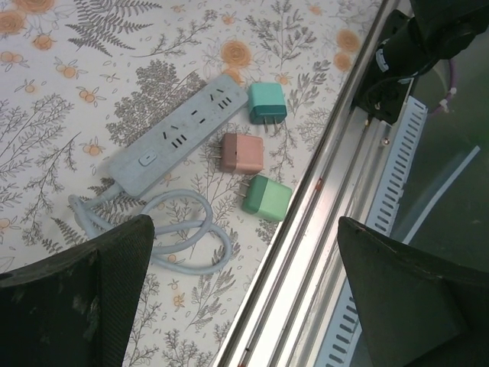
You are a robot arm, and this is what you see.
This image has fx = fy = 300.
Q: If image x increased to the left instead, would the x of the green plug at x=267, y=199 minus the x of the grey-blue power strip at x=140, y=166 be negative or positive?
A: negative
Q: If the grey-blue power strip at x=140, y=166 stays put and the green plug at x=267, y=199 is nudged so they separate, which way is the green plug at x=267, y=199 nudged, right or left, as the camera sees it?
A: right
